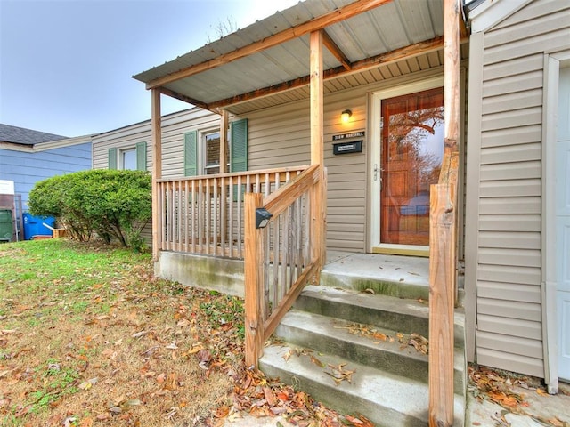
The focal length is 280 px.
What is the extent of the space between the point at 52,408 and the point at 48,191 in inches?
254

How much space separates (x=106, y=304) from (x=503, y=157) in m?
4.18

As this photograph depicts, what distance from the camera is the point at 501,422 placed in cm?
160

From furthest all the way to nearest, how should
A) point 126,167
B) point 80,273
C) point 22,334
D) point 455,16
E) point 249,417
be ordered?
point 126,167 → point 80,273 → point 22,334 → point 455,16 → point 249,417

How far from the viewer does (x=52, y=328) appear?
259 cm

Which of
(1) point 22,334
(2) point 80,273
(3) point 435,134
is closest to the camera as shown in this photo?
(1) point 22,334

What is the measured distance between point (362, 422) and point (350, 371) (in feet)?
0.96

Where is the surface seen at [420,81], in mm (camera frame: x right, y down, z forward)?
(1725, -1680, 3510)

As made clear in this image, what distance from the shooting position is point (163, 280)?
395 centimetres

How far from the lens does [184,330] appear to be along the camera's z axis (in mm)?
2580

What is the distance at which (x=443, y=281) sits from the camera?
53.1 inches

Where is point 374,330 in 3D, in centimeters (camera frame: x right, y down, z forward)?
(66, 87, 205)

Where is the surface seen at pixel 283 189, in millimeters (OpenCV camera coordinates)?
(-11, -197, 2219)

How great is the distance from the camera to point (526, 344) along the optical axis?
83.4 inches

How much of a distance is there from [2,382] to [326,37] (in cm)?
386

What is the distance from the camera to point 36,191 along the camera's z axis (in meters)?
6.68

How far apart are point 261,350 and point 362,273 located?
118cm

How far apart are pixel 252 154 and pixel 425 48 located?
122 inches

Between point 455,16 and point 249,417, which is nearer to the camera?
point 249,417

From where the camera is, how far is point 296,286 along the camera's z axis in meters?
2.44

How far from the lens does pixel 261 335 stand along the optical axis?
2045 mm

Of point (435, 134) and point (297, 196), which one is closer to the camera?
point (297, 196)

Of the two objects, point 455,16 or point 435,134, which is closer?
point 455,16
